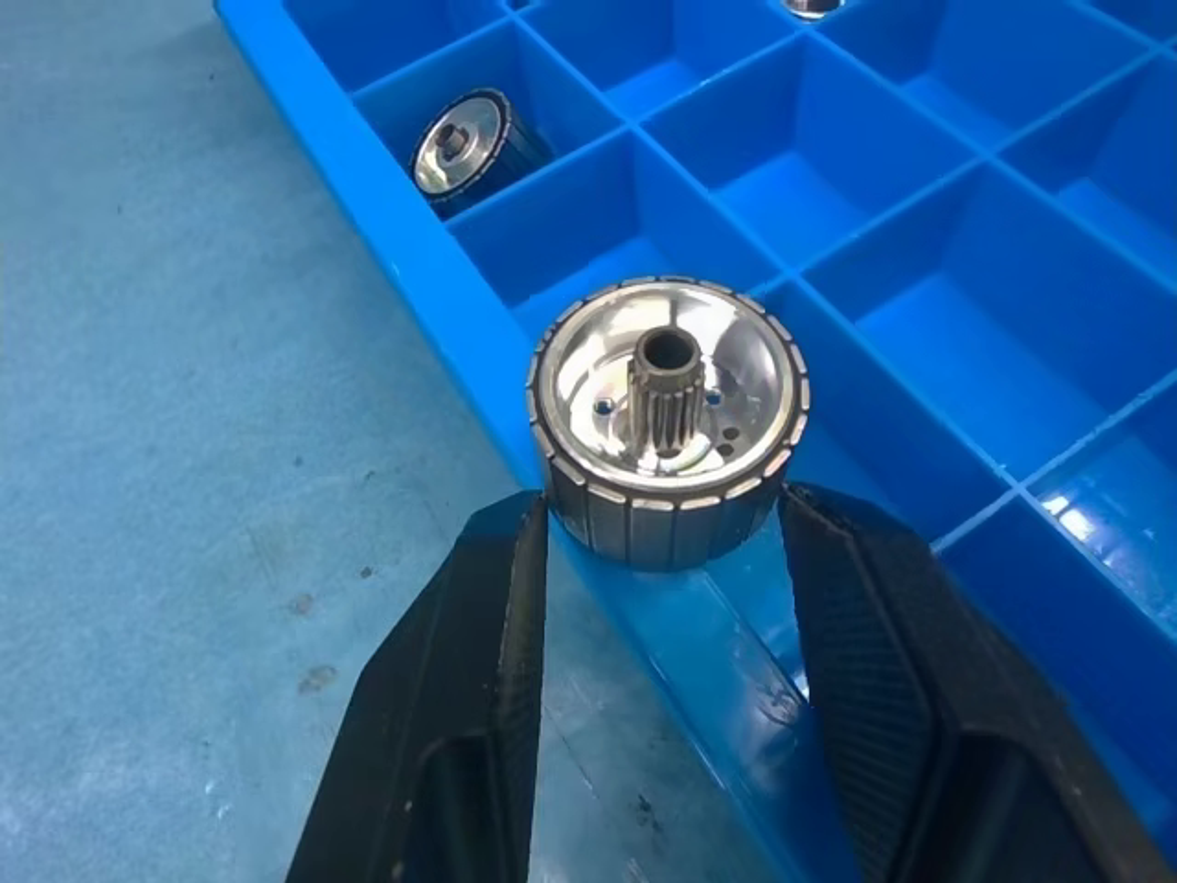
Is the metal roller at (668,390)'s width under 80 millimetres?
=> Yep
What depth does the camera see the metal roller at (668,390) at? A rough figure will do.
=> 0.10 metres
